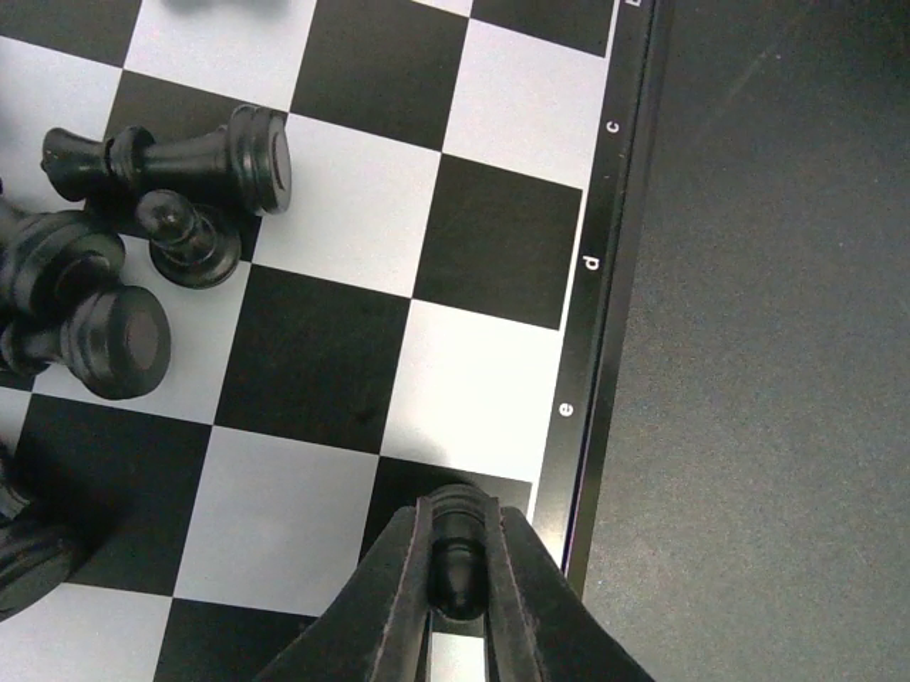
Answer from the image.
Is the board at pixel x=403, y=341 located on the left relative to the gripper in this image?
Yes

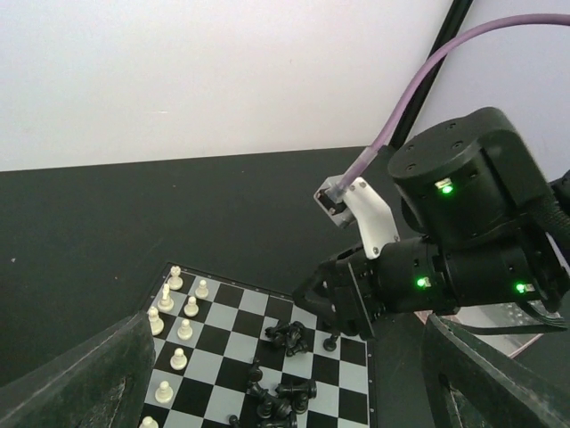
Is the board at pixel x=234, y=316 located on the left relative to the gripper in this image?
Yes

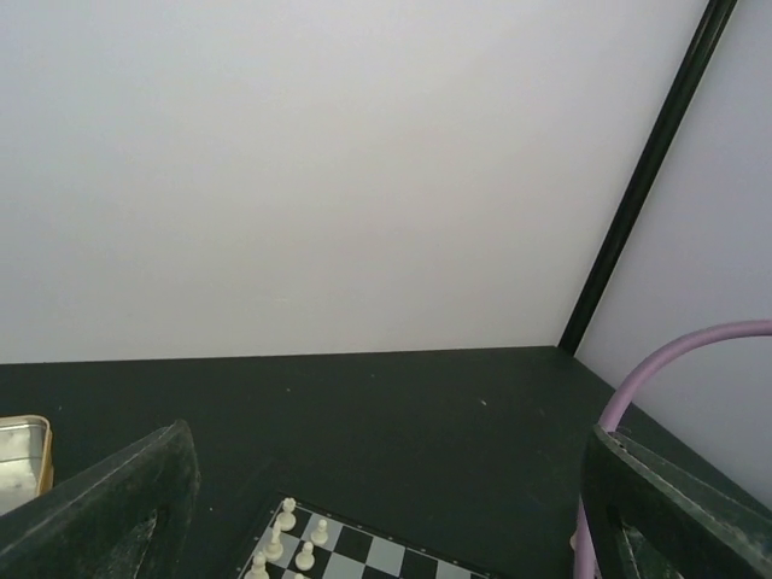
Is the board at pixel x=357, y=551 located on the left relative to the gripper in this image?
Yes

